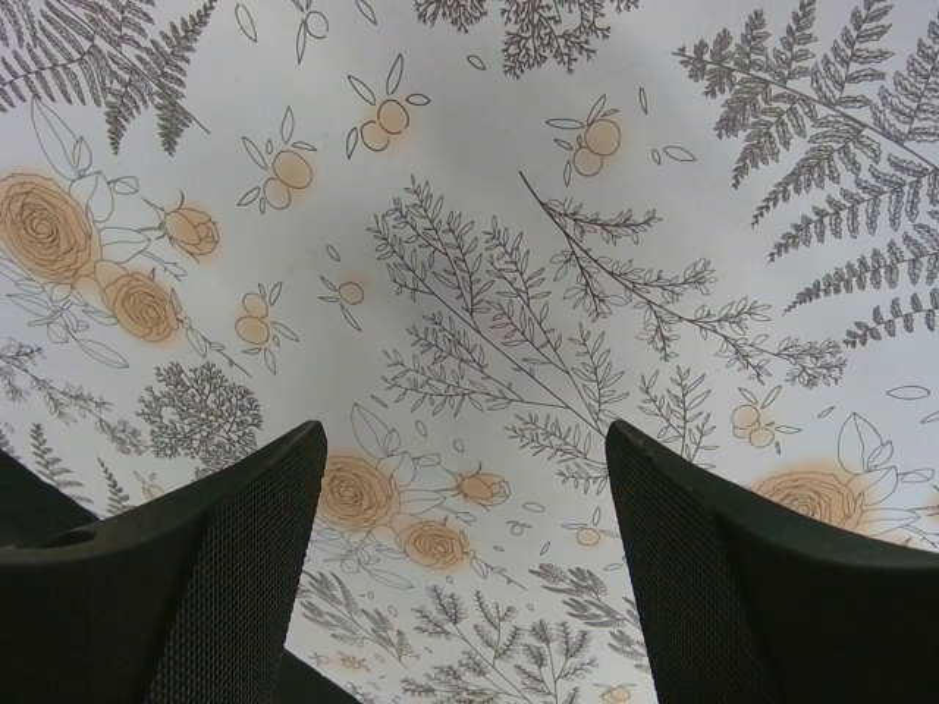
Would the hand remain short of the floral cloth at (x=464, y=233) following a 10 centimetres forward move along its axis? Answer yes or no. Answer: no
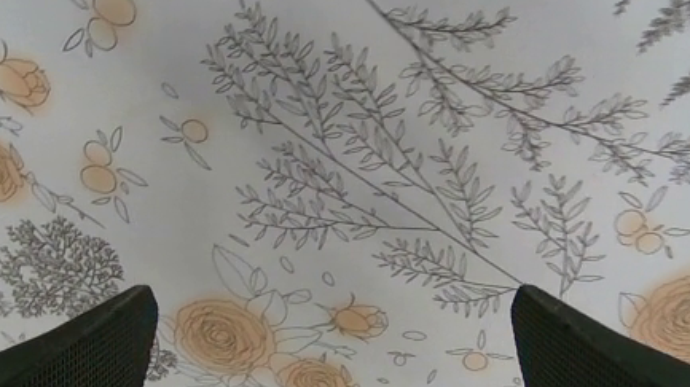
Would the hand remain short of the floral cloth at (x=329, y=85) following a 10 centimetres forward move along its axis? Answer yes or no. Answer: no
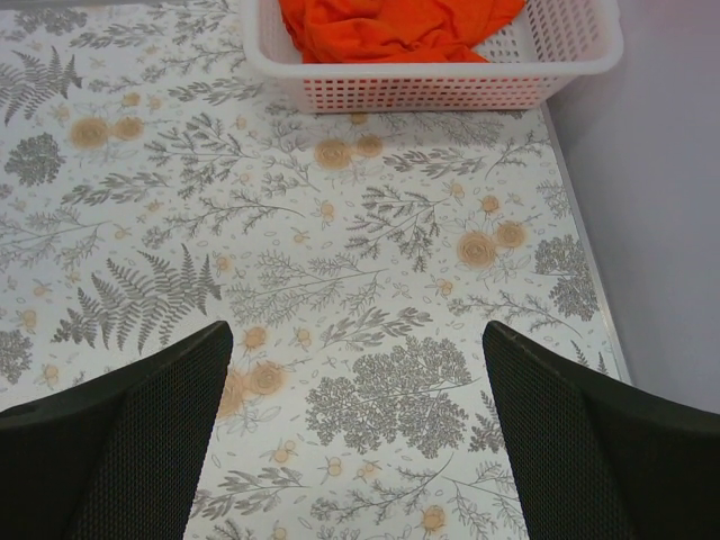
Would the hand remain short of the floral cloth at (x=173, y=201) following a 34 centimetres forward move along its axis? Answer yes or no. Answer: no
